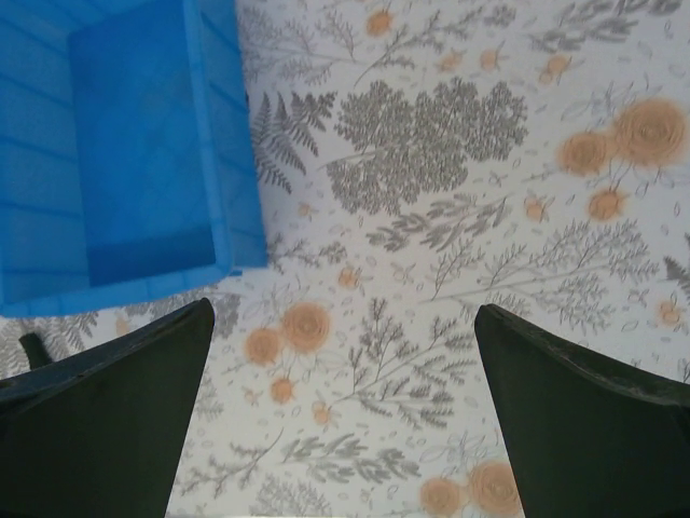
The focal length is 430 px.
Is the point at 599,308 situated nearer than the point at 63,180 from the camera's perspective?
Yes

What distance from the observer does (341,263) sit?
33.4 cm

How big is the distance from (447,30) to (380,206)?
144 millimetres

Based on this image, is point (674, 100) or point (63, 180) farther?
point (63, 180)

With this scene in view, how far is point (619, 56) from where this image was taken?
29.0 cm

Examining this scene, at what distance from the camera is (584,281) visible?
288mm

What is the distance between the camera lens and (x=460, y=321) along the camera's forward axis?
1.011ft

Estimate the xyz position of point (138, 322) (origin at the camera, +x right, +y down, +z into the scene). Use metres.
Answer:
(-0.188, 0.059, 0.381)

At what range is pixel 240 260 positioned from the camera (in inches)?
11.84

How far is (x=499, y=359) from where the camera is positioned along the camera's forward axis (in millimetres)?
127

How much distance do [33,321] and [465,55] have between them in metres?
0.461

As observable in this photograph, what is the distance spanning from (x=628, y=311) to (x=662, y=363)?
38mm

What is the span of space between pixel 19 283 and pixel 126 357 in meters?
0.313

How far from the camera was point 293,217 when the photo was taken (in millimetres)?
347

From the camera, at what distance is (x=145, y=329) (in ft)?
0.370

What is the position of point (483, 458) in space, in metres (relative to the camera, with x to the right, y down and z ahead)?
(0.097, 0.142, 0.299)

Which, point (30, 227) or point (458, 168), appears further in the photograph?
point (30, 227)

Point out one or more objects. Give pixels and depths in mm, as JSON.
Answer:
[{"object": "bin", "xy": [232, 140], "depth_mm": 318}]
